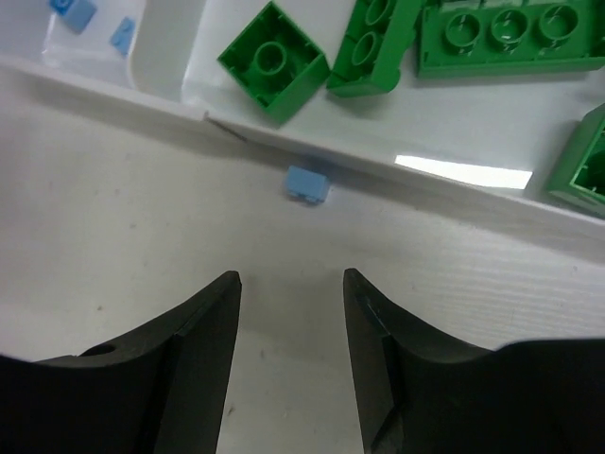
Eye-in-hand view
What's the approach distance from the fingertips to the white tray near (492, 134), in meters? 0.043 meters
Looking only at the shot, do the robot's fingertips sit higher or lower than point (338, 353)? Higher
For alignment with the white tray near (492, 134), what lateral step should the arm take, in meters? 0.081 meters right
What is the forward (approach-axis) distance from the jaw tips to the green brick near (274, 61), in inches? 2.7 inches
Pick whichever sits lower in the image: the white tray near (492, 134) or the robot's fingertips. The robot's fingertips
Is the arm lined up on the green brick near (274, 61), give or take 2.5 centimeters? No
